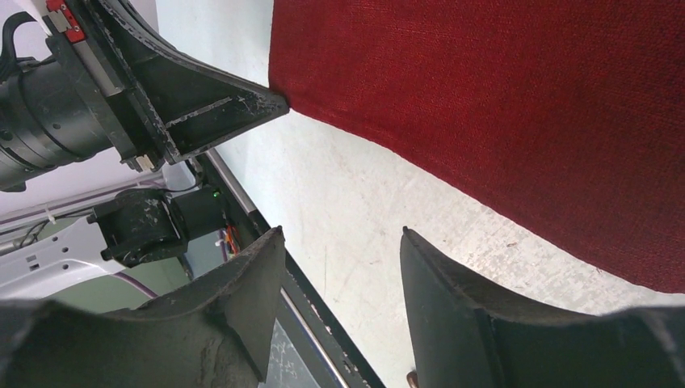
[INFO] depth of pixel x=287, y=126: 31 centimeters
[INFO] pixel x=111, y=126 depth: 19 centimeters
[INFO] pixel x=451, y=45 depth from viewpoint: 17 centimeters
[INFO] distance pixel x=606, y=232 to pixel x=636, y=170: 3 centimeters
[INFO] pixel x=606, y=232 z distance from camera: 14 centimeters
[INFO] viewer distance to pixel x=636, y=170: 12 centimeters
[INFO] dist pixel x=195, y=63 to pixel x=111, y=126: 6 centimeters
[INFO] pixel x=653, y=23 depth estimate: 11 centimeters
